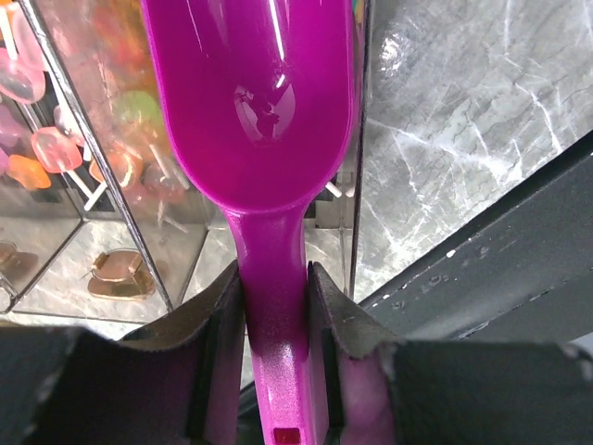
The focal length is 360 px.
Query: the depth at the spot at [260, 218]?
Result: Roughly 4.4 in.
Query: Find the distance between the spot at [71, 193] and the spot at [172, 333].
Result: About 6.7 in.
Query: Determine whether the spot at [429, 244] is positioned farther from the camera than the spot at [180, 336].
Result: yes
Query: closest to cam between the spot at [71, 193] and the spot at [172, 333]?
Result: The spot at [172, 333], it seems.
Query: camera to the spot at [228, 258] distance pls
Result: Around 9.0 in.
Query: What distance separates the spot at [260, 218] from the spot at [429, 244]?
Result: The distance is about 4.9 in.
